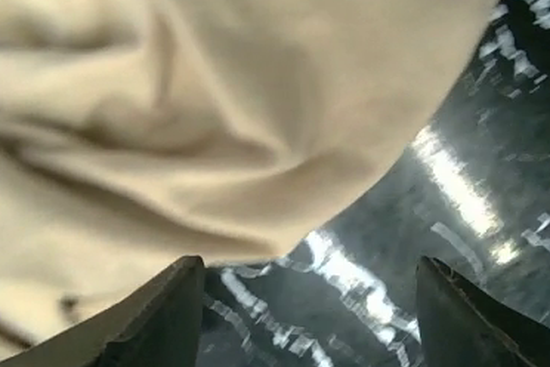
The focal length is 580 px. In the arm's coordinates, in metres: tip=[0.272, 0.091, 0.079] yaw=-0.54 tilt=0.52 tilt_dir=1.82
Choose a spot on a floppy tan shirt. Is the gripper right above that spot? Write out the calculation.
Floppy tan shirt: at (225, 21)
Going straight down, the gripper lands at: (378, 171)
Error right in the image ≈ -0.050 m
Error up in the image ≈ 0.048 m
Image right, in the arm's axes = (cos(yaw), sin(yaw)) = (cos(-0.54), sin(-0.54)) = (0.858, -0.514)
Image up, in the arm's axes = (-sin(yaw), cos(yaw)) = (0.514, 0.858)
Move = error right × image right + error up × image up = -0.050 × (0.858, -0.514) + 0.048 × (0.514, 0.858) = (-0.018, 0.067) m
Goal = tip + move = (0.272, 0.091) + (-0.018, 0.067) = (0.254, 0.158) m
Length of the move = √((-0.018)² + 0.067²) = 0.069 m
Lined up (within 0.02 m)? 0.069 ≥ 0.02, so no
